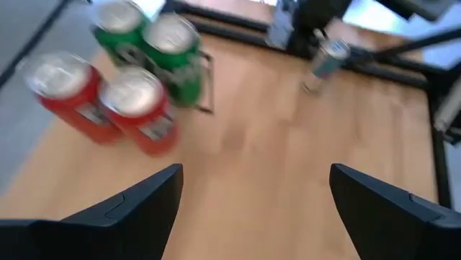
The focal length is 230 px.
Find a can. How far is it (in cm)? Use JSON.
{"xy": [65, 80], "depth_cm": 23.0}
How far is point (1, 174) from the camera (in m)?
1.173
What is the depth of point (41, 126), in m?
1.296
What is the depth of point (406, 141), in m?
0.537
